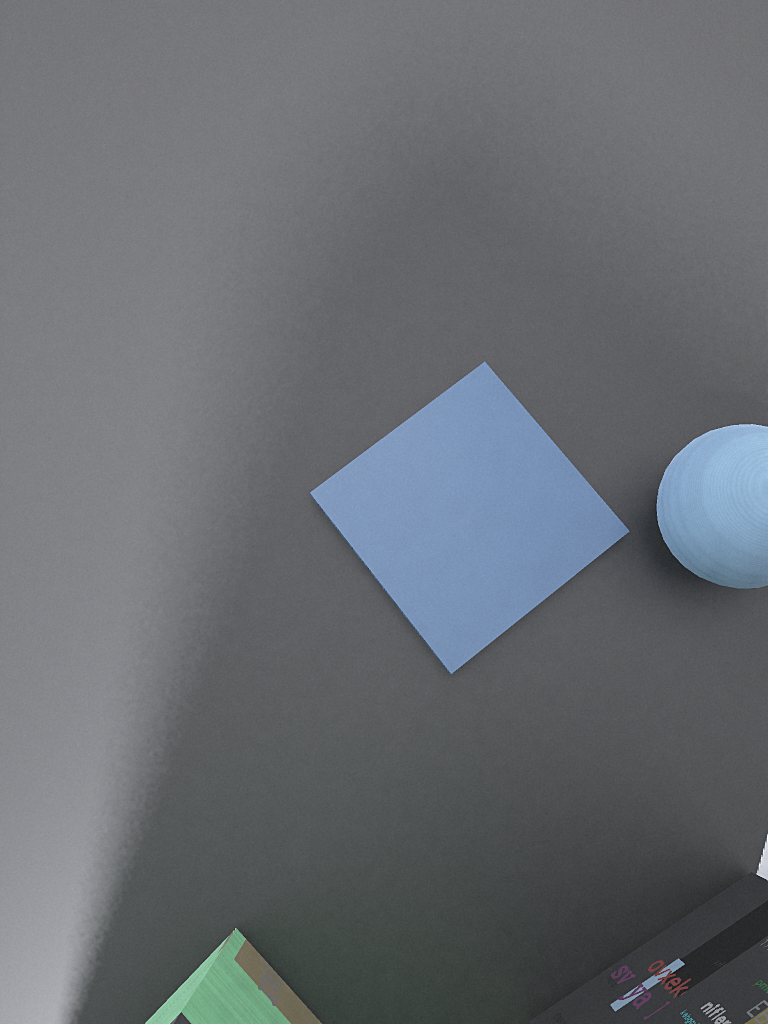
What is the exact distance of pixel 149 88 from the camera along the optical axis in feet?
0.76

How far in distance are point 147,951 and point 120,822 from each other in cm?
2.8

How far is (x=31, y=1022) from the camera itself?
0.18 meters

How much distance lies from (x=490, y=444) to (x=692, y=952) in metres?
0.12

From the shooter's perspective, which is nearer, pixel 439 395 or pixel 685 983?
pixel 685 983

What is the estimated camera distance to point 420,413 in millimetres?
207

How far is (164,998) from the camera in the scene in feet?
0.61

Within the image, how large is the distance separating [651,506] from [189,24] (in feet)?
0.59

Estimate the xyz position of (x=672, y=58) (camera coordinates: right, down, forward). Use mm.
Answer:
(78, -123, 232)

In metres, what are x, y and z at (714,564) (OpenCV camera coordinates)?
(0.069, 0.011, 0.179)

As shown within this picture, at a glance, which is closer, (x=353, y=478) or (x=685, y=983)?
(x=685, y=983)

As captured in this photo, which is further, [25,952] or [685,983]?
[25,952]

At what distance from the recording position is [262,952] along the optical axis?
18.7 centimetres

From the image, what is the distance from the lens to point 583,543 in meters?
0.20

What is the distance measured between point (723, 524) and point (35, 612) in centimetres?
15.6

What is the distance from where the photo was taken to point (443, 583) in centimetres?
19.9

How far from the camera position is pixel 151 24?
0.773 ft
